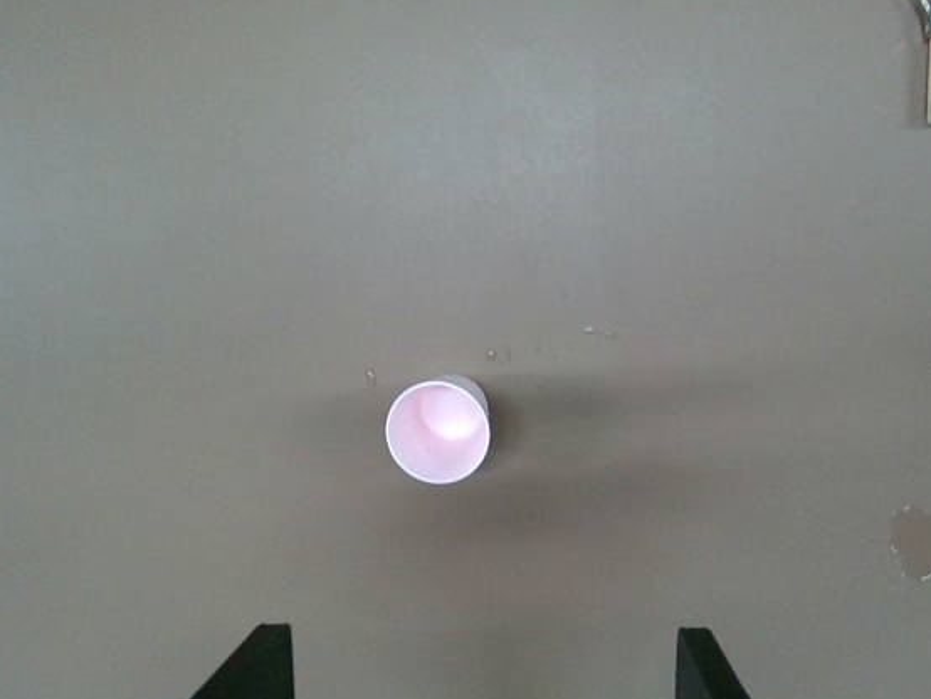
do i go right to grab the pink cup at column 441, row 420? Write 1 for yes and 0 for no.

0

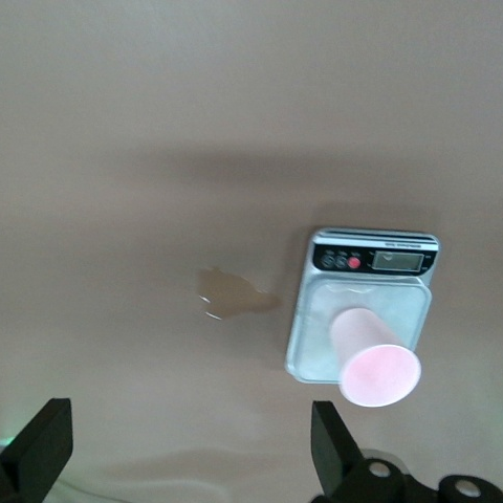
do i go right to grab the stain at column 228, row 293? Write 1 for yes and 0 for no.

1

